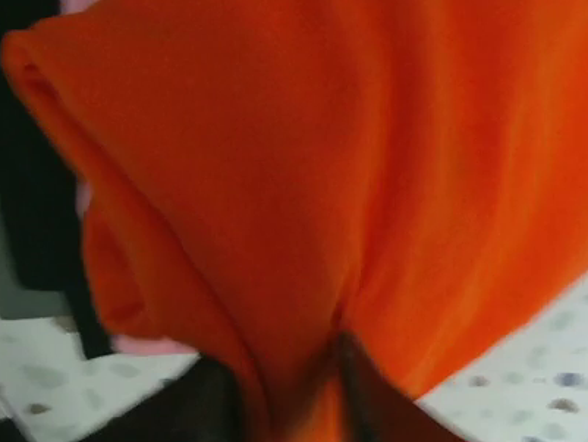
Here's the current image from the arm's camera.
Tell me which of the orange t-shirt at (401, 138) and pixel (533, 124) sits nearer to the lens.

The nearer one is the orange t-shirt at (401, 138).

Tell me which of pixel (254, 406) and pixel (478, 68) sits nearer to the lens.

The nearer one is pixel (254, 406).

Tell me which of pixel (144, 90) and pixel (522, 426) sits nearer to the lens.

The nearer one is pixel (144, 90).

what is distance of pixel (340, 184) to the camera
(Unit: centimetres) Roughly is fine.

Pixel (340, 184) sits about 15 centimetres away.

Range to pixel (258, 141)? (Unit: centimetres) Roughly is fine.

Approximately 14 centimetres.

